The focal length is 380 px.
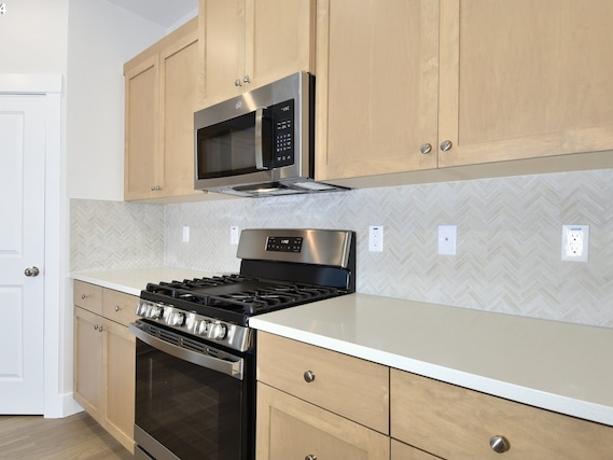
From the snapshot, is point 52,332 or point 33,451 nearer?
point 33,451

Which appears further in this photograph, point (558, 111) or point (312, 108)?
point (312, 108)

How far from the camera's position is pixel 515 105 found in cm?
101

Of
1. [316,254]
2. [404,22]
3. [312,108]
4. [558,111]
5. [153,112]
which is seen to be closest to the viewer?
[558,111]

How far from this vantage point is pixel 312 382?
3.46 ft

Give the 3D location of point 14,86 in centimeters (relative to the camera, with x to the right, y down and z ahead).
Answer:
(-184, -91, 240)

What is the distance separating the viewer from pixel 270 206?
210 cm

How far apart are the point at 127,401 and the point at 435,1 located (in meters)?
2.13

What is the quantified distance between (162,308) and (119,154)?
1.59m

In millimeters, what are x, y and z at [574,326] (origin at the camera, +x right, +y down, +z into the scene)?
(798, 289, 1151)

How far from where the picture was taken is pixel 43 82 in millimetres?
2410

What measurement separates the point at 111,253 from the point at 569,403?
8.82 ft

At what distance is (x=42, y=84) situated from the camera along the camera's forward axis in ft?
7.91

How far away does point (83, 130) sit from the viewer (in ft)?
8.26

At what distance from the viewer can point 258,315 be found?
1245mm

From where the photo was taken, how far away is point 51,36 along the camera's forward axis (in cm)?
244

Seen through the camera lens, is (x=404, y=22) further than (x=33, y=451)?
No

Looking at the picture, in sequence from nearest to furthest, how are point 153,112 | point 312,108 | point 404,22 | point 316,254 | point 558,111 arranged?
point 558,111
point 404,22
point 312,108
point 316,254
point 153,112

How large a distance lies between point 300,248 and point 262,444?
2.82 ft

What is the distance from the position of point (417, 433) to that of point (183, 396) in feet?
3.22

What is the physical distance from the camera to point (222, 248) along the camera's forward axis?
94.9 inches

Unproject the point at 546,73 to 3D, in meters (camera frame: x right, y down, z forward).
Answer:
(0.60, -0.39, 0.97)

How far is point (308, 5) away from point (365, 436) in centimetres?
145
